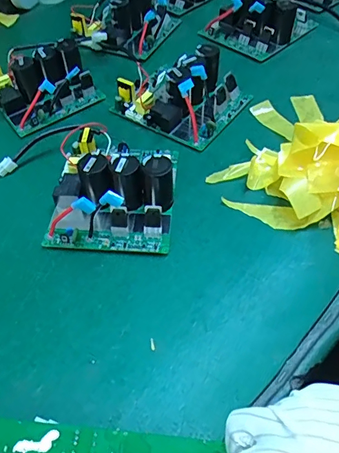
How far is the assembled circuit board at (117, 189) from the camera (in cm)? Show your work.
Edges: (53, 190), (174, 190)
Actual span ~ 12.0 cm
Span in pixels = 174 - 53 = 121 px
Focal length ~ 430 px
Depth = focal length * actual span / span in pixels = 430 * 12.0 / 121 = 42.6 cm
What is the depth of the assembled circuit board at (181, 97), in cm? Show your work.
Edges: (115, 114), (217, 46)
Actual span ~ 14.8 cm
Span in pixels = sqrt((217 - 115)**2 + (114 - 46)**2) = 123 px
Depth = focal length * actual span / span in pixels = 430 * 14.8 / 123 = 51.7 cm
